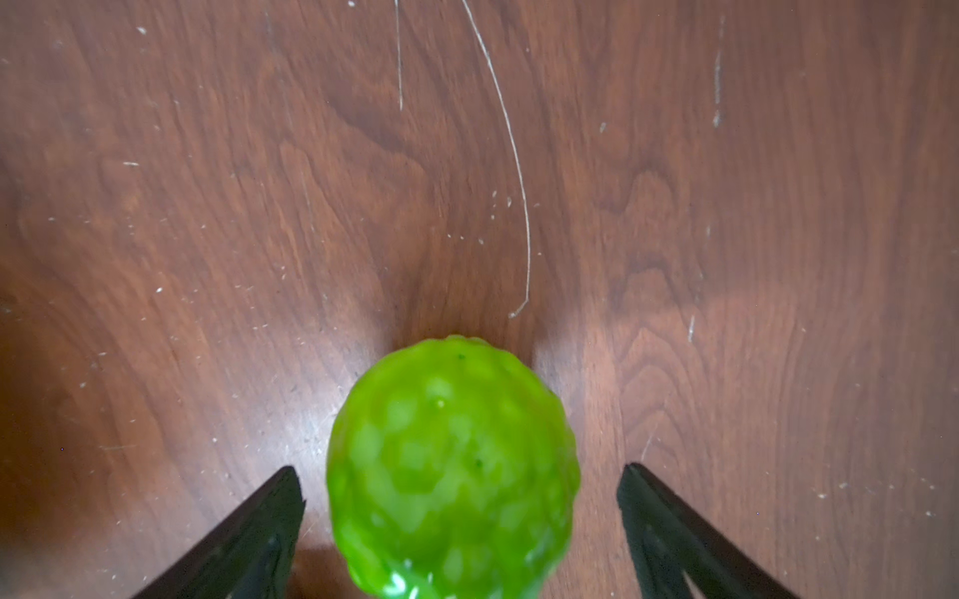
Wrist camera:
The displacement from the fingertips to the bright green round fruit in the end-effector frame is 3 mm to the left, 18 mm up and 8 mm back.
